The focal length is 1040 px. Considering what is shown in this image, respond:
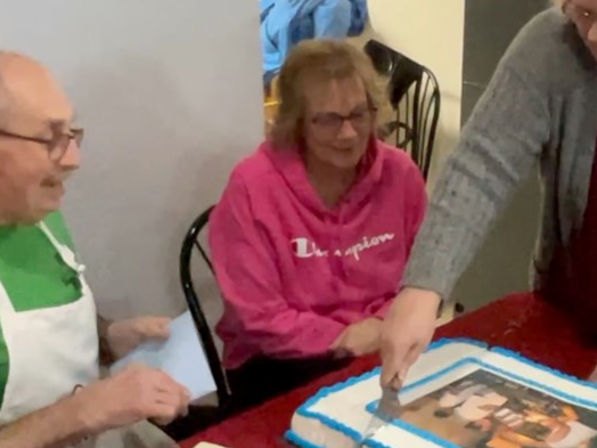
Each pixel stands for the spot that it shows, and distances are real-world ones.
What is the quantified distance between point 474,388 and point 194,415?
687mm

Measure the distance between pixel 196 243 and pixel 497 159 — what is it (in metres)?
0.91

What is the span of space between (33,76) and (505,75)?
0.68 meters

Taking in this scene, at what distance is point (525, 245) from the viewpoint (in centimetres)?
304

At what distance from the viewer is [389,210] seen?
205 centimetres

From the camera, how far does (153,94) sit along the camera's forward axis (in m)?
2.16

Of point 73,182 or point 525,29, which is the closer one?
point 525,29

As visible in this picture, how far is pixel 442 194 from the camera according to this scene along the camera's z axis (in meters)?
1.50

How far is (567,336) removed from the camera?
1571 mm

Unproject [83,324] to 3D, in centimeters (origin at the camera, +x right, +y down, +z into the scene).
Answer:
(-33, 15, 160)

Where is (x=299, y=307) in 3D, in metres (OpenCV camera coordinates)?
(0.00, 0.16, 1.99)

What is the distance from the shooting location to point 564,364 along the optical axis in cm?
149

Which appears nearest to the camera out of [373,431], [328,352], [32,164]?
[373,431]

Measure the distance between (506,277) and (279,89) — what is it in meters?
1.32

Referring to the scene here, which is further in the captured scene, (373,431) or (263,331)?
(263,331)

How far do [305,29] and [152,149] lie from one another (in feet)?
6.10

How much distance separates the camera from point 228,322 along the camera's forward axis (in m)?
2.04

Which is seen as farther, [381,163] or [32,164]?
[381,163]

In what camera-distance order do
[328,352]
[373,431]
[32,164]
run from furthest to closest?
1. [328,352]
2. [32,164]
3. [373,431]

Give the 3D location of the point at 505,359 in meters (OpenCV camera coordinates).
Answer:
(0.28, 0.18, 1.41)

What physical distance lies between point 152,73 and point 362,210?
52 centimetres

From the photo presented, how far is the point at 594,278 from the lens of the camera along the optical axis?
1552mm

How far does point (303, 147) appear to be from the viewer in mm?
2030
